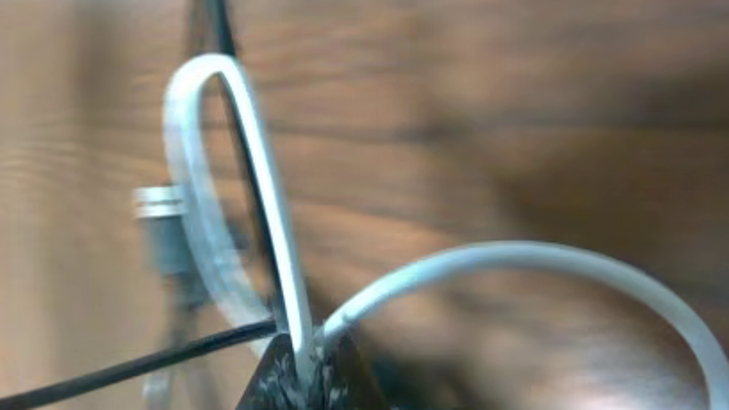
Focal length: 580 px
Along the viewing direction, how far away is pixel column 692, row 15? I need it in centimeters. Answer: I'd say 9.4 cm.
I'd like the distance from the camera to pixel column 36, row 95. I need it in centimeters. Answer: 47.7 cm or so.
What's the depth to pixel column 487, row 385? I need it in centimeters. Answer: 12.9 cm.
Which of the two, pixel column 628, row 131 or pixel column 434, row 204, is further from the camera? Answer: I'd go with pixel column 434, row 204.
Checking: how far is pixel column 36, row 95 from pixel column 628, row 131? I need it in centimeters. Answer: I get 50.9 cm.
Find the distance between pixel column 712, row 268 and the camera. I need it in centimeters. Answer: Looks like 9.5 cm.
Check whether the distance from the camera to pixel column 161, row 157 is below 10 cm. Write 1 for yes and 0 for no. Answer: 0
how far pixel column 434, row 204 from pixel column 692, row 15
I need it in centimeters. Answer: They're about 6.3 cm apart.
